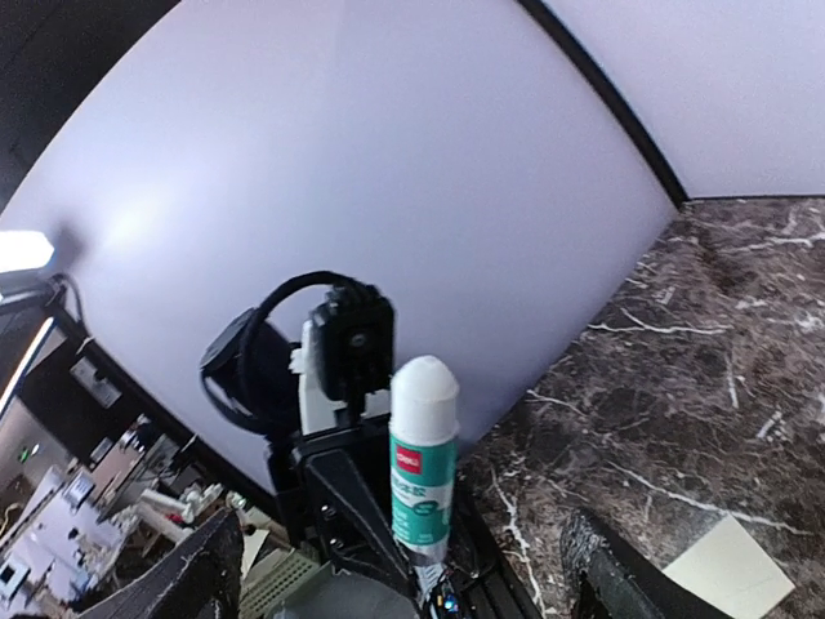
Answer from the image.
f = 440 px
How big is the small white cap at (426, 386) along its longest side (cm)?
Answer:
3.0 cm end to end.
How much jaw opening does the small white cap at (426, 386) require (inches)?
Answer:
About 0.8 in.
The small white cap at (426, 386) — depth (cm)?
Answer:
Approximately 14.2 cm.
